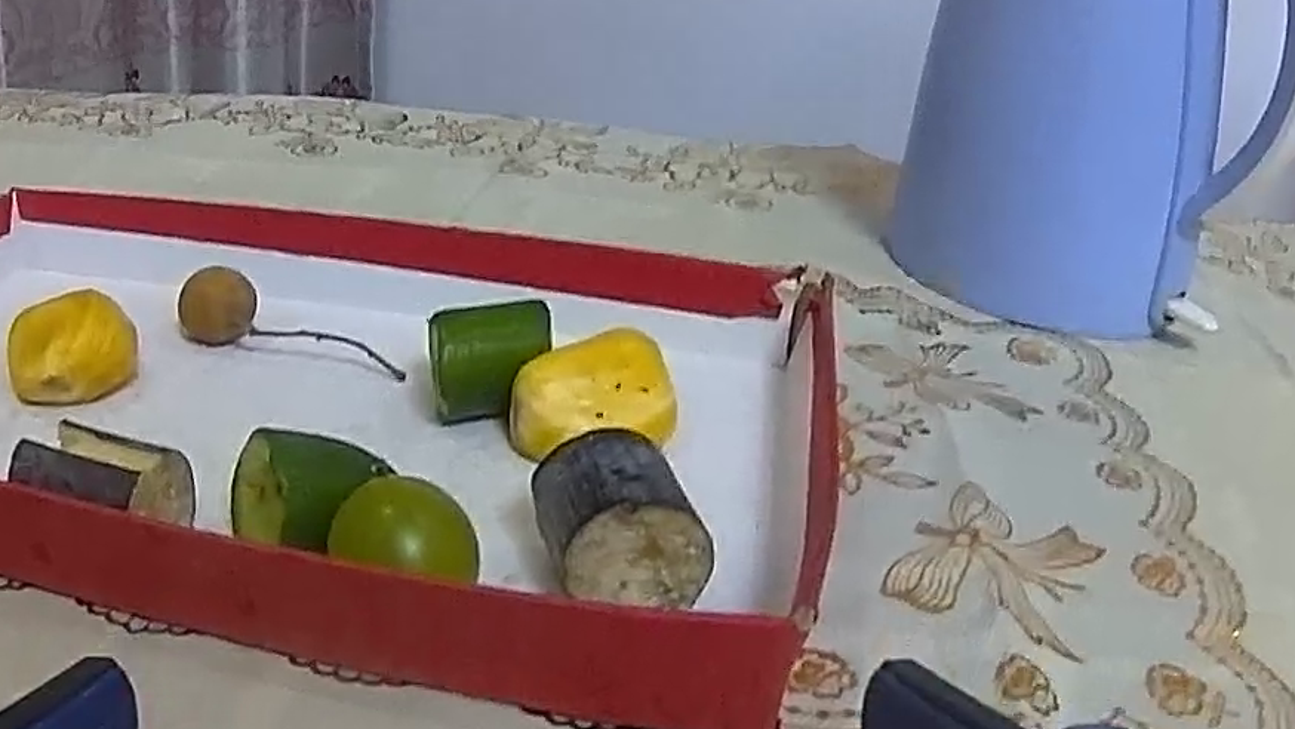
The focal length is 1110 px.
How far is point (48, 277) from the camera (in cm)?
41.8
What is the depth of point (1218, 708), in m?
0.227
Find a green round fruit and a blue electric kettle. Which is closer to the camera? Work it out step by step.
Green round fruit: pixel (397, 519), depth ≈ 23.5 cm
Blue electric kettle: pixel (1055, 191), depth ≈ 42.5 cm
Comparison: 23.5 < 42.5
Closer to the camera: green round fruit
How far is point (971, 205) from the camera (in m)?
0.452
